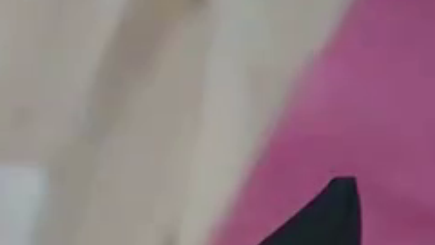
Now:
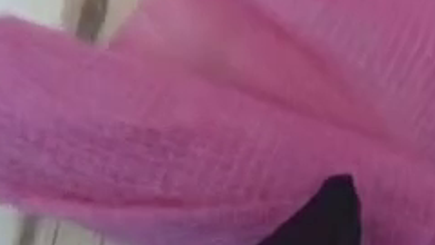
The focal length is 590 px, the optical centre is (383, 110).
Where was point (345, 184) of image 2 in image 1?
on the gripper
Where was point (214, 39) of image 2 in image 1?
out of view
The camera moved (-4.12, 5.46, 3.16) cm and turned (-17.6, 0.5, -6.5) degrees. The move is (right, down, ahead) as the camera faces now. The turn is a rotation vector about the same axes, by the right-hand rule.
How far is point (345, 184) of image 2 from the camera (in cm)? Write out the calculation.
Same point in image 1: it moves with the camera, so can't triangulate
Depth by eye ≈ 10.1 cm
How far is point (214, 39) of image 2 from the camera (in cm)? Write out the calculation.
Same point in image 1: out of view, so can't triangulate
Depth by eye ≈ 12.9 cm
